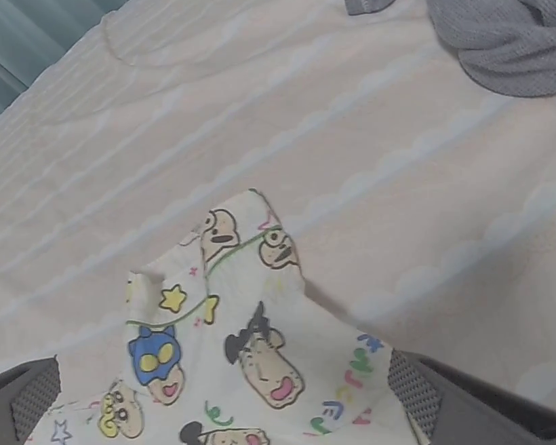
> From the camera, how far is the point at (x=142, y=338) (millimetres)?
234 mm.
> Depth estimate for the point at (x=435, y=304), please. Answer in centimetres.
18.4 cm.
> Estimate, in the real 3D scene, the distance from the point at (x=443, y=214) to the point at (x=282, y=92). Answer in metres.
0.183 m.
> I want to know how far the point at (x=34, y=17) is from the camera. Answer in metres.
0.870 m.
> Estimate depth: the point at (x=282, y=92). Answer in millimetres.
312 mm.
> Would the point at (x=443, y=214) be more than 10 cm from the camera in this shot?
Yes.
